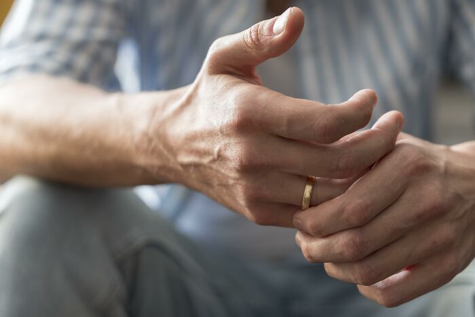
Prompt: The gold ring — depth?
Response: 49.3cm.

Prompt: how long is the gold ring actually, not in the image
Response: 2.1cm.

